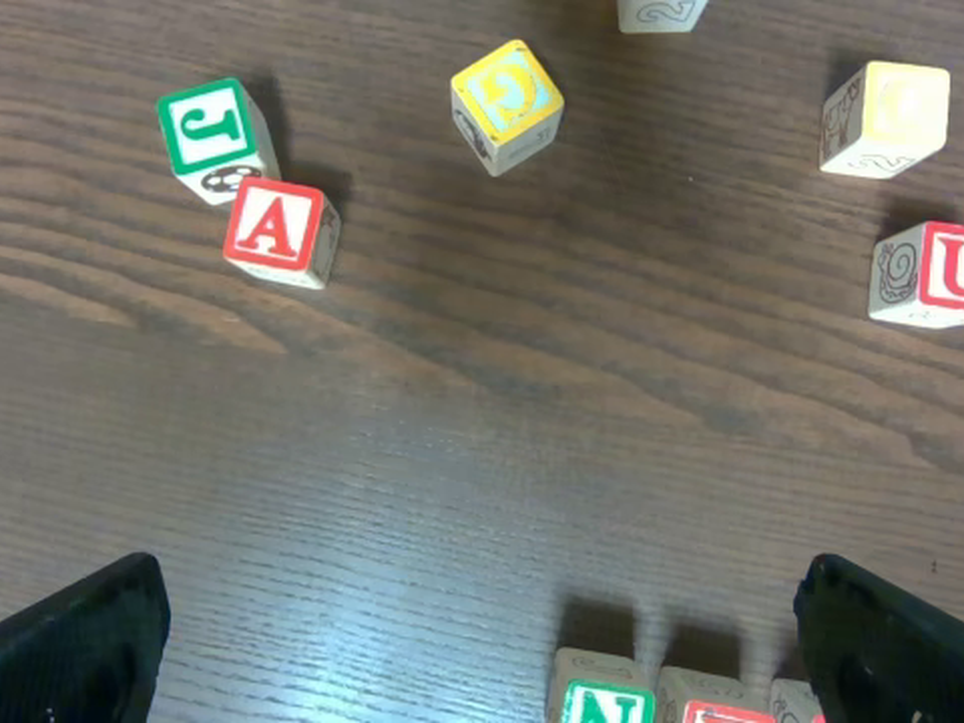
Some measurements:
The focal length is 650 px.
Which way should the red-bordered cube @ column 286, row 223 slide to get closer to the centre of the photo, left or right? Right
For a narrow frame that holds only half the photo, right or left, which half should go in so the green-R wooden cube @ column 211, row 117 is included? Left
